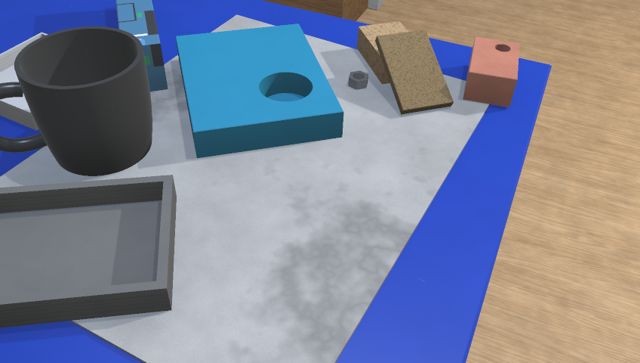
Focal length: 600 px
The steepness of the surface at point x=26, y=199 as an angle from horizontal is 90°.
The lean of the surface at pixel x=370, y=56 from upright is 0°.
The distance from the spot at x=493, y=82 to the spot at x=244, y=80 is 8.1 inches.
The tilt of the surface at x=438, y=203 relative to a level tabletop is 0°.
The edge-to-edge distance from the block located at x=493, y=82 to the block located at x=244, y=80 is 4.6 inches.
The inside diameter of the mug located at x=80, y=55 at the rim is 3.0 inches.
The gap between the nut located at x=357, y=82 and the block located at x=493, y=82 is 3.3 inches.
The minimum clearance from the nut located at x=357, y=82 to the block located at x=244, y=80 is 1.0 inches.
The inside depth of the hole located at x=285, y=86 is 0.8 inches.
